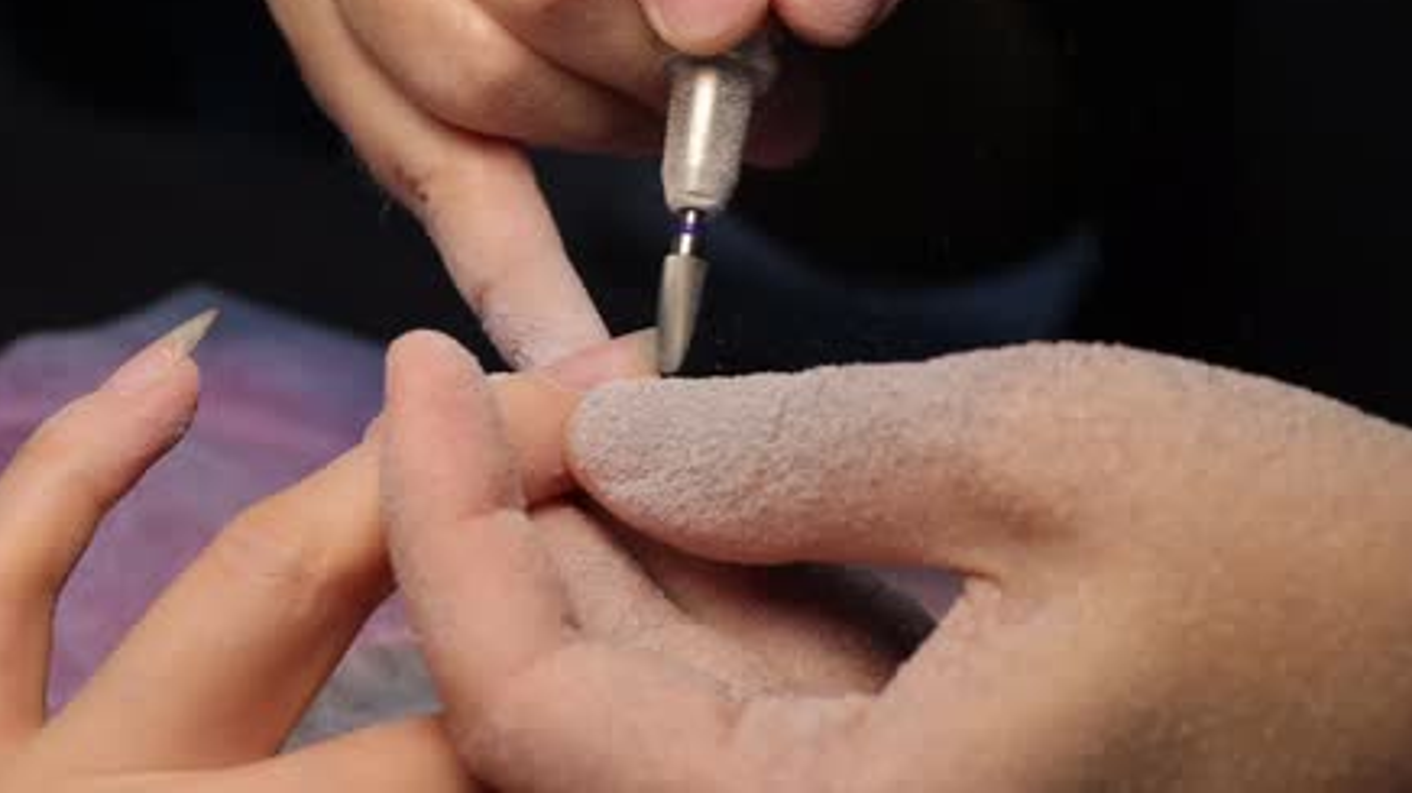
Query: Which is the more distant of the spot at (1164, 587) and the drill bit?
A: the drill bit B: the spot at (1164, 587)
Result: A: the drill bit
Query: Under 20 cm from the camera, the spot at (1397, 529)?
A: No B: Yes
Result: A: No
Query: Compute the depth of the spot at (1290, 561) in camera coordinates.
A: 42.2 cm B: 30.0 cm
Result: B: 30.0 cm
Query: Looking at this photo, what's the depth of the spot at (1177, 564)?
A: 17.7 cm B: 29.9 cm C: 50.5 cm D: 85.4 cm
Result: B: 29.9 cm
